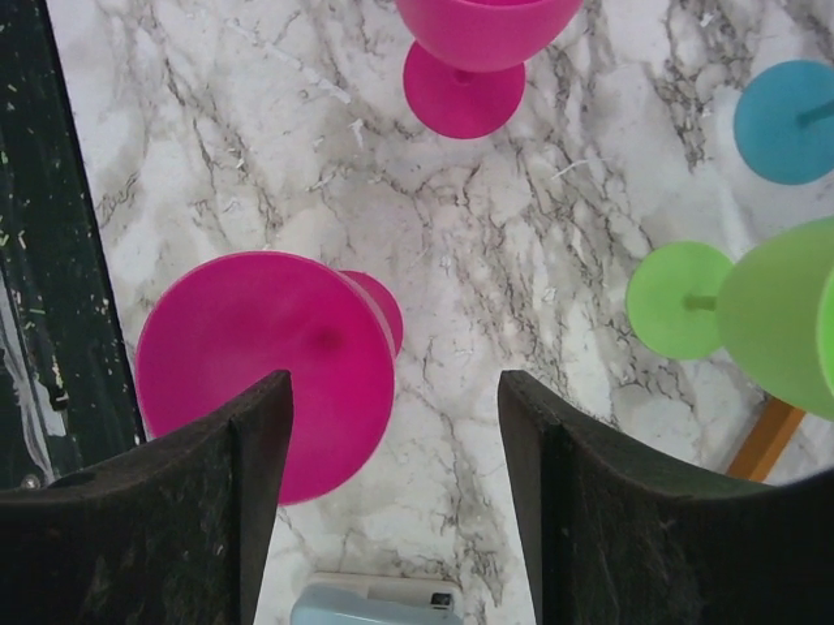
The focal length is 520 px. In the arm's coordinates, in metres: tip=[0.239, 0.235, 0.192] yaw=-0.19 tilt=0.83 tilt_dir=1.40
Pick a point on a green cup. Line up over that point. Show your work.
Green cup: at (769, 306)
Going straight down, the gripper lands at: (397, 369)
Offset right in the picture ≈ 0.136 m
Offset up in the picture ≈ 0.019 m
Picture right, in the arm's axes = (cos(yaw), sin(yaw)) = (cos(-0.19), sin(-0.19)) = (0.982, -0.189)
Picture up, in the arm's axes = (-sin(yaw), cos(yaw)) = (0.189, 0.982)
Move = offset right × picture right + offset up × picture up = 0.136 × (0.982, -0.189) + 0.019 × (0.189, 0.982) = (0.137, -0.007) m
Target = tip + move = (0.239, 0.235) + (0.137, -0.007) = (0.376, 0.228) m
Length of the move = √(0.137² + (-0.007)²) = 0.137 m
Lined up before the move (within 0.02 m)? 0.137 ≥ 0.02, so no
